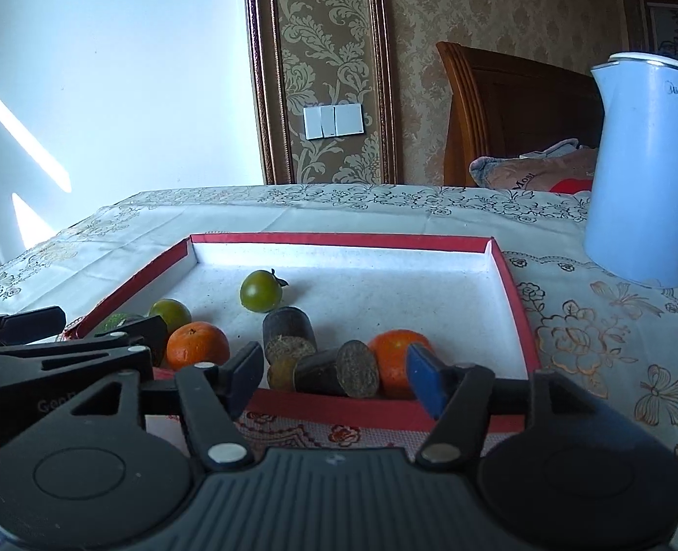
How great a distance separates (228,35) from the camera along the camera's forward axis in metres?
0.769

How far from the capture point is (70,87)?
68.0 cm

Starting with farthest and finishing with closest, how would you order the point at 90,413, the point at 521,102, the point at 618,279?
1. the point at 521,102
2. the point at 618,279
3. the point at 90,413

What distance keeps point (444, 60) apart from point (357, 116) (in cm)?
41.2

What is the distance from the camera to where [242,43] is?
2.584 ft

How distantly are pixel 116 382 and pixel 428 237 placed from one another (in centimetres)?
29.2

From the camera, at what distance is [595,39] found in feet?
4.572

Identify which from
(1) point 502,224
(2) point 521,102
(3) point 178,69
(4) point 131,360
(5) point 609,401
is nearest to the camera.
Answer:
(4) point 131,360

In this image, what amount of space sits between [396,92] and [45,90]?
1.050m

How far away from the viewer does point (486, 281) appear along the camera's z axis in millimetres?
308

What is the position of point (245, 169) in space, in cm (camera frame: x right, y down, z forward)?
(-25.2, -28.4, 93.2)

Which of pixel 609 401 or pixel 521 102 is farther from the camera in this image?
pixel 521 102

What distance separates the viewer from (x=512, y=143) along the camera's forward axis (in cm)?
116.8

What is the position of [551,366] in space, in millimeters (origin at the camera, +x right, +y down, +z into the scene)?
(144, 64, 213)

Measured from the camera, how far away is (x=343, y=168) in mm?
1031

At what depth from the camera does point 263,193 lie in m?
0.647

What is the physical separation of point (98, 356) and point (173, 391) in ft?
0.190

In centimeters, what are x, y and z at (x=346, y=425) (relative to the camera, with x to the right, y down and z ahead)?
(0.4, 8.3, 19.0)

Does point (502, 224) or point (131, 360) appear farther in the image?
point (502, 224)

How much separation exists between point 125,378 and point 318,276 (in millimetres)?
267

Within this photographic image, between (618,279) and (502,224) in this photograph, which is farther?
(502,224)

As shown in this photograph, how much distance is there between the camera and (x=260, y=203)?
58.4 centimetres

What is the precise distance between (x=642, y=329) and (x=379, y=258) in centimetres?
25.2
